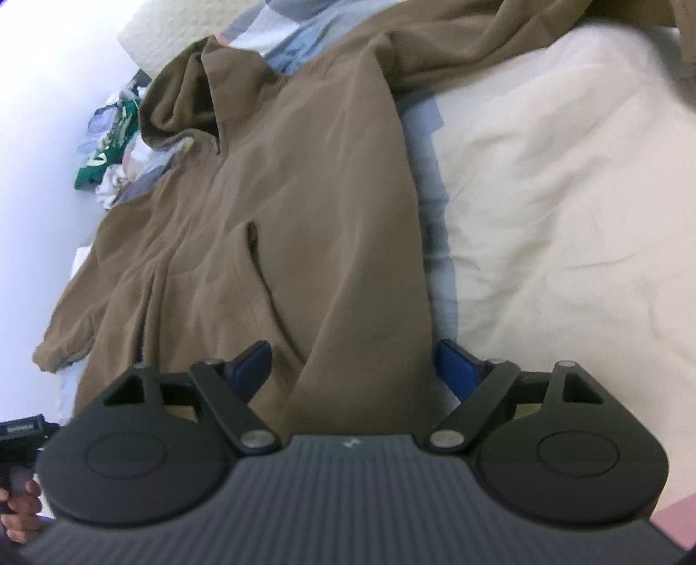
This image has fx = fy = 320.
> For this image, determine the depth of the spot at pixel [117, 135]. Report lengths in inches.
39.4 inches.
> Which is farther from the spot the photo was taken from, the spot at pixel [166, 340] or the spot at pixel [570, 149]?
The spot at pixel [166, 340].
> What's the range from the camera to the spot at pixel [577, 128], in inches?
5.7 inches.
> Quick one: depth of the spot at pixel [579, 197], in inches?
5.5 inches.
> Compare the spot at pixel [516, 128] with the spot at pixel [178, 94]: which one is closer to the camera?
The spot at pixel [516, 128].
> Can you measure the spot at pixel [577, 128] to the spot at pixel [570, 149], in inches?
0.7 inches.
